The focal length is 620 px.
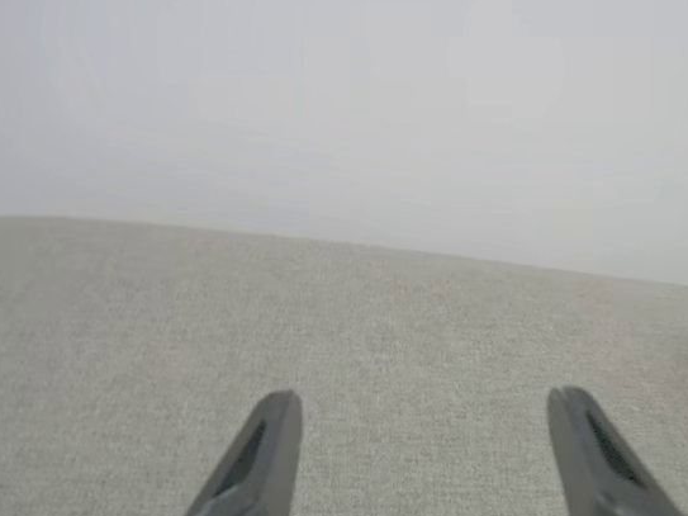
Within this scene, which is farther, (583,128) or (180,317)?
(583,128)

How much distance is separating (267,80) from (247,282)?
0.666 feet

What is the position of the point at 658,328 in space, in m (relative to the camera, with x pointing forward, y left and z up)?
(0.379, -0.202, -0.045)

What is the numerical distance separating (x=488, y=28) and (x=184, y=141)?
26.4cm

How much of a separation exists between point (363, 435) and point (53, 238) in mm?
266

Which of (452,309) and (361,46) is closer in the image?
(452,309)

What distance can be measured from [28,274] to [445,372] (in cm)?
25.3

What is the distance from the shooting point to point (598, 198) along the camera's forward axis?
576 millimetres

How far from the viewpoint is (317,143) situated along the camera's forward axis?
21.59 inches

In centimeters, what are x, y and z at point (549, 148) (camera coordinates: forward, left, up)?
(55.1, -18.3, 9.8)

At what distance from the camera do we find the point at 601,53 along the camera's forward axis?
0.514 meters

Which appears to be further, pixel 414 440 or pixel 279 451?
pixel 414 440

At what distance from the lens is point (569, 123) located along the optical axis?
542 mm

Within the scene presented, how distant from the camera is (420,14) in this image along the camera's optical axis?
499 millimetres

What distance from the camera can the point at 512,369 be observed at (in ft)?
1.081

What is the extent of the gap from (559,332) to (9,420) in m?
0.288

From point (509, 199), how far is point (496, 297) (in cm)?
19.9

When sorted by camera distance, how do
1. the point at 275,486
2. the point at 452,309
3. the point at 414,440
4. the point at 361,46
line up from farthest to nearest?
the point at 361,46, the point at 452,309, the point at 414,440, the point at 275,486

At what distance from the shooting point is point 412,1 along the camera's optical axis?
19.45 inches

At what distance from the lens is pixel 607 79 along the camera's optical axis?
52.4cm

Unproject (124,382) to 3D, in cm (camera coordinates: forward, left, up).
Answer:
(31.0, 10.4, -6.0)

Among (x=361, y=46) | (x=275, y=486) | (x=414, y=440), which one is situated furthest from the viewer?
(x=361, y=46)

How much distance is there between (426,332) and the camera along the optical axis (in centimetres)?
35.5
